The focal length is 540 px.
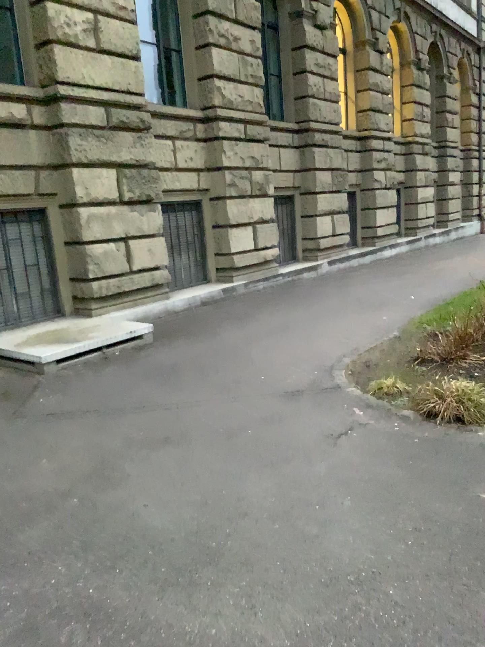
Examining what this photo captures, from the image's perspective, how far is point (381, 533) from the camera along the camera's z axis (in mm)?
2518

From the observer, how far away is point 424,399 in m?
3.99

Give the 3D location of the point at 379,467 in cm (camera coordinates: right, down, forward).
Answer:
(80, 88, 314)

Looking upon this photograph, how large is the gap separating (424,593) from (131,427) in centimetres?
243

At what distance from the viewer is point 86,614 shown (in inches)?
83.7

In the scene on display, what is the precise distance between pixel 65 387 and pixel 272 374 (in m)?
1.86

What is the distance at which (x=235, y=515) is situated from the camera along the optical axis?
2.75 m

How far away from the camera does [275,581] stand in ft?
7.40

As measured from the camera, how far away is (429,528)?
2.53 m

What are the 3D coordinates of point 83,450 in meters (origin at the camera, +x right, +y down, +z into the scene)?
(-1.07, 0.91, 3.65)

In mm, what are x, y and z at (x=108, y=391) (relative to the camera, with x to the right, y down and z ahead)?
(-1150, 652, 4656)

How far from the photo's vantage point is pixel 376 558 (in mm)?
2344

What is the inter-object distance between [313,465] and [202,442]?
2.66ft

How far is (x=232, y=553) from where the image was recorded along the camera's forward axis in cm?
245

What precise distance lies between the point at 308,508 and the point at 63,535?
124 centimetres

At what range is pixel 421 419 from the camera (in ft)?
12.5

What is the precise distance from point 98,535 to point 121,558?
0.24 meters
